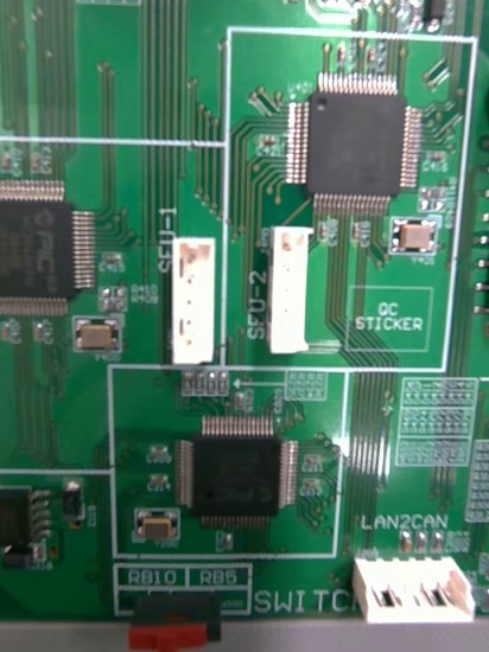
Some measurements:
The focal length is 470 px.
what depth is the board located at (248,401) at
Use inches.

Depth: 2.0 in.

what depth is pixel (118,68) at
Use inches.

Depth: 1.7 in.

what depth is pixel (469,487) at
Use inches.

Depth: 2.2 in.

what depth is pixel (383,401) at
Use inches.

Depth: 2.1 in.

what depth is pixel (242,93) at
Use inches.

Depth: 1.8 in.

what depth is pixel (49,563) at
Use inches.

Depth: 2.2 in.

